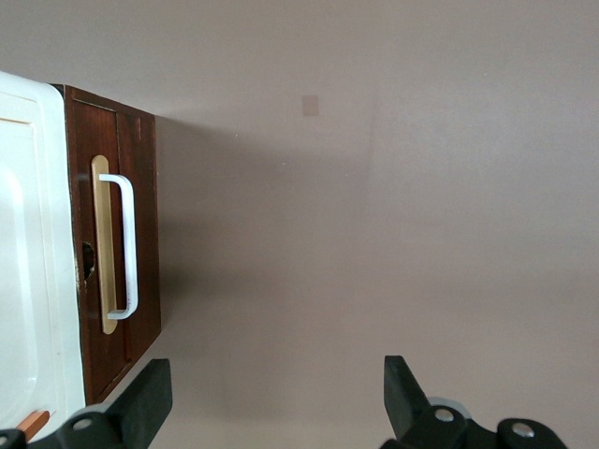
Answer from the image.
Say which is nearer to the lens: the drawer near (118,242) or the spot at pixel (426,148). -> the drawer near (118,242)
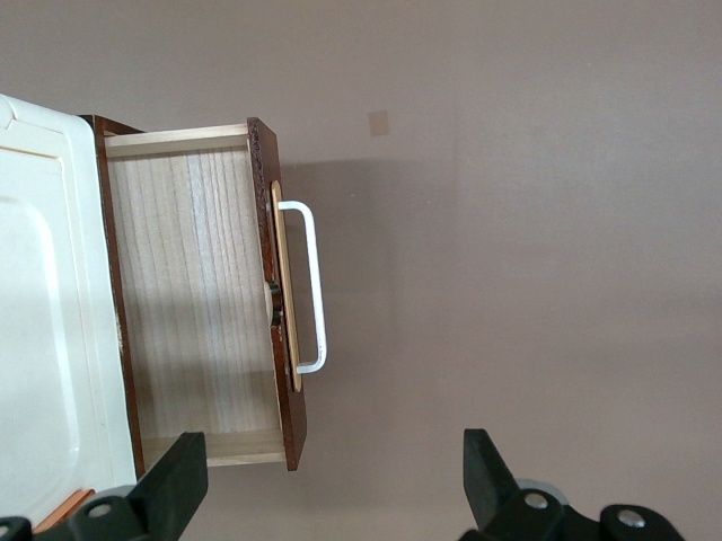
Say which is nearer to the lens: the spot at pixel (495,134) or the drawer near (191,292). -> the drawer near (191,292)
